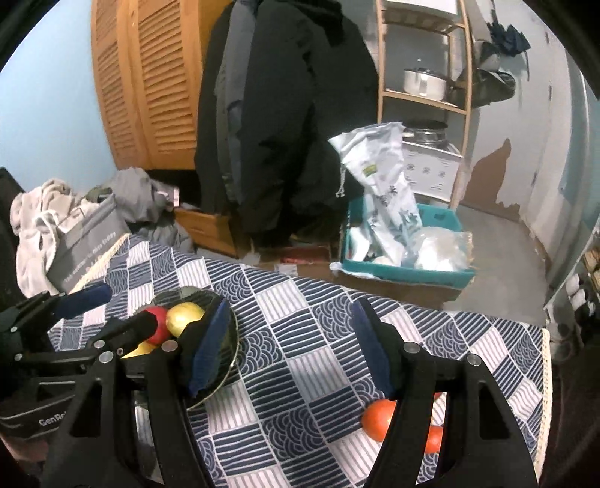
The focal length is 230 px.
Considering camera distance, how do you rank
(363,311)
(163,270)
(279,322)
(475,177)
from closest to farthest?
(363,311), (279,322), (163,270), (475,177)

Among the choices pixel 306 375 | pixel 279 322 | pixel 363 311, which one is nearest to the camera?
pixel 363 311

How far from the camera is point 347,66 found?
50.8 cm

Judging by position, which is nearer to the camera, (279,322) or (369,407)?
(369,407)

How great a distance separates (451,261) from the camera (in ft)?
1.555

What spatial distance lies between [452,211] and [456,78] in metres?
0.555

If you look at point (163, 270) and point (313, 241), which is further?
point (313, 241)

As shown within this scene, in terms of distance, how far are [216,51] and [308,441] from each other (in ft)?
2.850

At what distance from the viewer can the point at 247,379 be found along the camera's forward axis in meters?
0.289

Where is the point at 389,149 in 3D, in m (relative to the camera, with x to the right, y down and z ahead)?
(0.254, -0.240, 0.521)

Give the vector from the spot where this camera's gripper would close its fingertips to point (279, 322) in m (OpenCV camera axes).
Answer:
(-0.019, 0.094, 0.234)

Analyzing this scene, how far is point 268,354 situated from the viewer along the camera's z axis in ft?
1.046

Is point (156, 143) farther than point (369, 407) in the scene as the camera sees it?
Yes

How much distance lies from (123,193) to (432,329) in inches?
40.48

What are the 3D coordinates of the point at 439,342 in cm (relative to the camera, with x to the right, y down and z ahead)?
(25.9, 17.3, 31.3)

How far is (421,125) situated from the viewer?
64.3 cm

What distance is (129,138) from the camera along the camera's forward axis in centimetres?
79.1

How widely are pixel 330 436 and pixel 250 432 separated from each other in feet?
0.357

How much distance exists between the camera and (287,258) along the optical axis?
0.869 meters

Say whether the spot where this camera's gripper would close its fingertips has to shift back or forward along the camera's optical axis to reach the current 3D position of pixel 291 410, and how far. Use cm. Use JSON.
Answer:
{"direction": "forward", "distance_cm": 12.8}

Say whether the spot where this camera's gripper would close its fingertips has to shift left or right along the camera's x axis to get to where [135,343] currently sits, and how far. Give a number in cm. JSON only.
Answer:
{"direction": "left", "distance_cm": 9.0}

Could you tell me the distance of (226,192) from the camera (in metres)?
0.678

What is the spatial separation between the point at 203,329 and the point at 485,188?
1.819 m

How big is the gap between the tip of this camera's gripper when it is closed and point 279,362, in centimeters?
22.4

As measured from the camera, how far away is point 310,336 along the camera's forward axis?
0.346 m

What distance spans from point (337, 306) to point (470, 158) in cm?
97.3

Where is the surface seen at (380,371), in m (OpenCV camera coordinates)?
(0.032, 0.046, 0.069)
